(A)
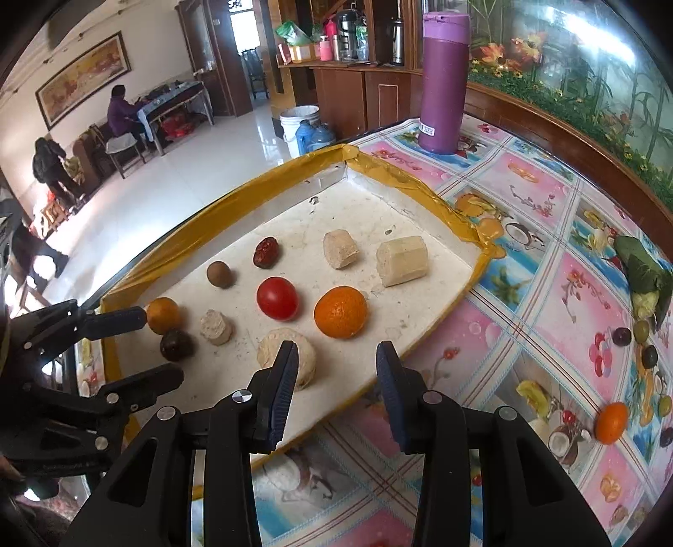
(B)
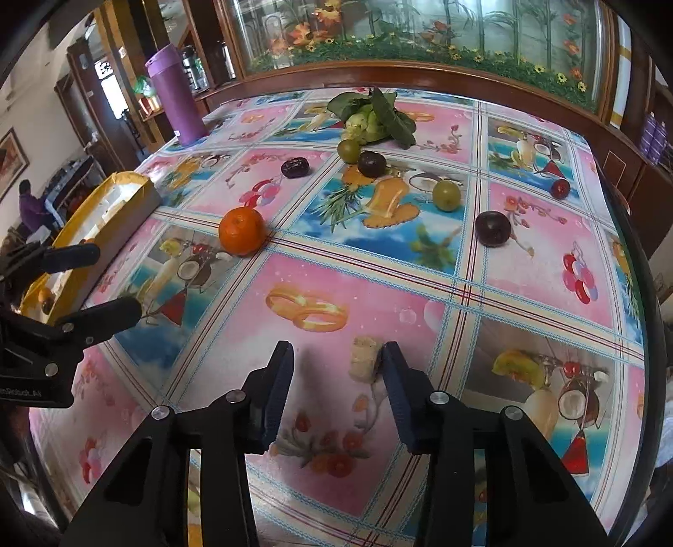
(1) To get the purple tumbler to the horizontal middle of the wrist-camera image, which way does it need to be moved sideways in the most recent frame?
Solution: right
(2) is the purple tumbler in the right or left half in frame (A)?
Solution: right
